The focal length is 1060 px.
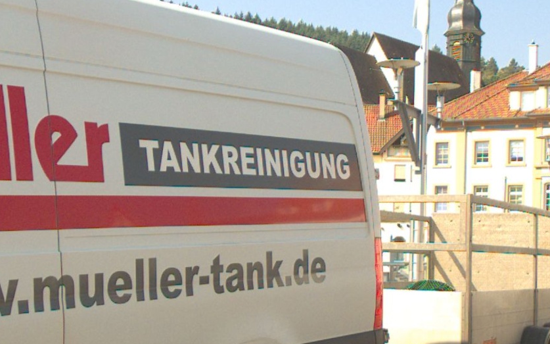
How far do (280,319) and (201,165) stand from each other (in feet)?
3.35

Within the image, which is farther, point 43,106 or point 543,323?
point 543,323

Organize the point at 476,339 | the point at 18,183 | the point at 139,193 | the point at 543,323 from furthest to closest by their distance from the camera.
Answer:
the point at 543,323
the point at 476,339
the point at 139,193
the point at 18,183

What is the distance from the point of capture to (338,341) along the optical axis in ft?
20.9

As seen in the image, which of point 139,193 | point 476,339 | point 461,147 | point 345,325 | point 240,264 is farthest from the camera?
point 461,147

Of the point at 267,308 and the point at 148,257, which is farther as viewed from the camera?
the point at 267,308

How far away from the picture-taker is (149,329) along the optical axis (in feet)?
16.5

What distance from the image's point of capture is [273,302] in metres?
5.81

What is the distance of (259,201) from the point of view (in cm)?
582

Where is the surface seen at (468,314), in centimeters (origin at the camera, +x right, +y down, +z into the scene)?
(156, 109, 854)

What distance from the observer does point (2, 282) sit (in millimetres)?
4310

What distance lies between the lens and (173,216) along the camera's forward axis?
5232 millimetres

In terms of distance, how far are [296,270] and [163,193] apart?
1085 mm

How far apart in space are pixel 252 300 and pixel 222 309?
0.31 m

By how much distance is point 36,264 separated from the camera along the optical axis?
4.50 meters

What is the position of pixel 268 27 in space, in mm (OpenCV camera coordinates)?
(-40, -803, 6250)

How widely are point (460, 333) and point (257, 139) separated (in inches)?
134

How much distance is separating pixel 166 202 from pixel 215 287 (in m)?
0.55

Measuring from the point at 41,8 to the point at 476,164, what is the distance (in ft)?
229

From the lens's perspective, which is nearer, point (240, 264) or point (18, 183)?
point (18, 183)

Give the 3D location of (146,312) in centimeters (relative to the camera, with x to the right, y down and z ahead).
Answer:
(-61, 63, 500)

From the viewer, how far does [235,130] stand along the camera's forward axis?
5762 millimetres

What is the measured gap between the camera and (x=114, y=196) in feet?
16.1
